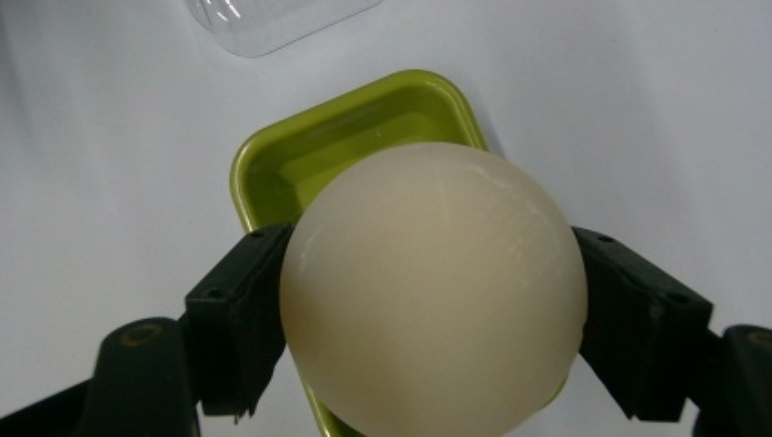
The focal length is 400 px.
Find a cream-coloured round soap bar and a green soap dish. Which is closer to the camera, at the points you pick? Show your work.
Cream-coloured round soap bar: pixel (436, 286), depth ≈ 7.5 cm
Green soap dish: pixel (406, 110), depth ≈ 15.8 cm
Comparison: 7.5 < 15.8
Closer: cream-coloured round soap bar
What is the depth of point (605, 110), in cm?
17.4
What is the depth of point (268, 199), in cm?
15.5
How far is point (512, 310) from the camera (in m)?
0.08
